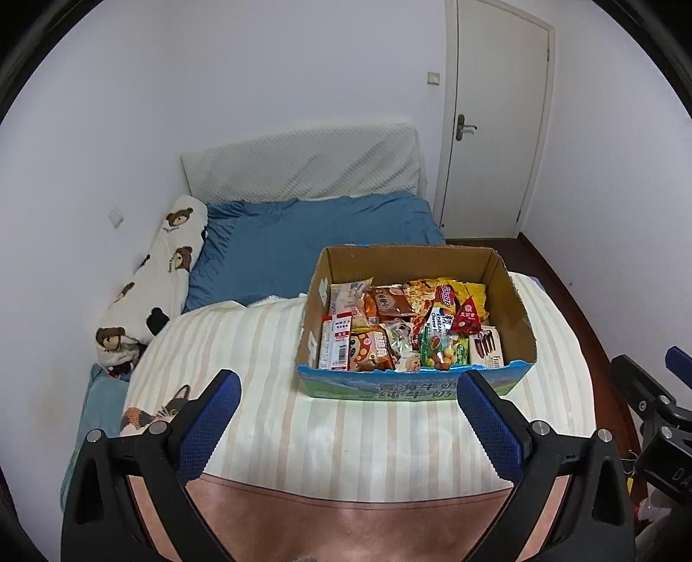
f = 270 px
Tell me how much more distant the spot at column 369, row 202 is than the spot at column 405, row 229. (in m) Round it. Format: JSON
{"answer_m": 0.2}
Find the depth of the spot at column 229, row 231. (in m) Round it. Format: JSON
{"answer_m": 1.3}
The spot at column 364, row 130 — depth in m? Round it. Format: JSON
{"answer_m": 1.3}
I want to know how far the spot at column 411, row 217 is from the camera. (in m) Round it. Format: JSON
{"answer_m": 1.3}
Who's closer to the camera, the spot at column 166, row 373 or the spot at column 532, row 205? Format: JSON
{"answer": "spot at column 166, row 373"}
